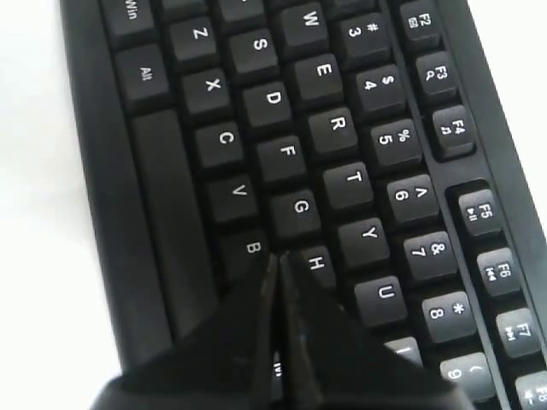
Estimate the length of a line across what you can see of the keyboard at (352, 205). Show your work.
Real span ≈ 14.7 cm
Edges: (91, 205), (532, 205)
Apparent span = 532 - 91 = 441 px
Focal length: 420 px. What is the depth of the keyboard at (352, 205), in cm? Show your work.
Depth = focal length × real span / apparent span = 420 × 14.7 / 441 = 14.0 cm
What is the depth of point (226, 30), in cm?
14.5
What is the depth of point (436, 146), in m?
0.139
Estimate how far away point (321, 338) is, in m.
0.072
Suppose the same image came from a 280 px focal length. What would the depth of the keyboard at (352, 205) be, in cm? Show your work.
Depth = focal length × real span / apparent span = 280 × 14.7 / 441 = 9.3 cm
